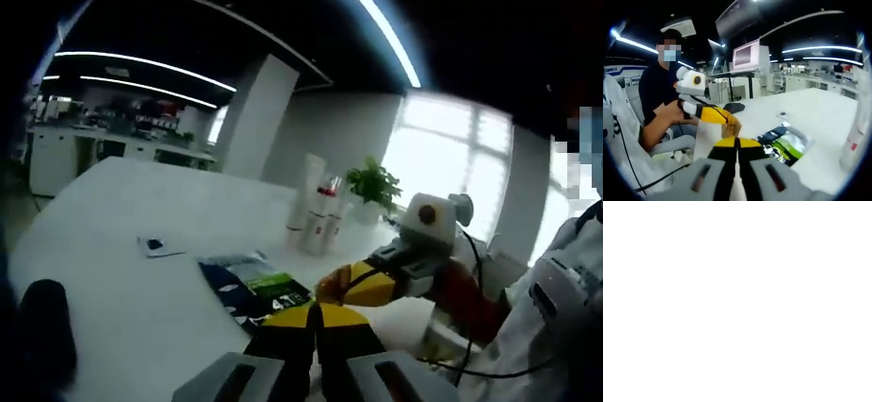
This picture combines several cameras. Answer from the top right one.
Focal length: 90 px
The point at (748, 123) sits 273 millimetres from the camera.
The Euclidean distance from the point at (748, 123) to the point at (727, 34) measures 852 millimetres.
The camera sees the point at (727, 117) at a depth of 156 millimetres.
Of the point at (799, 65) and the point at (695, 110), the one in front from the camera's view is the point at (695, 110).
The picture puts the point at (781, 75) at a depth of 2879 millimetres.
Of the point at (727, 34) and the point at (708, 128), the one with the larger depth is the point at (727, 34).
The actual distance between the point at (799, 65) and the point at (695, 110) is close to 5802 millimetres.
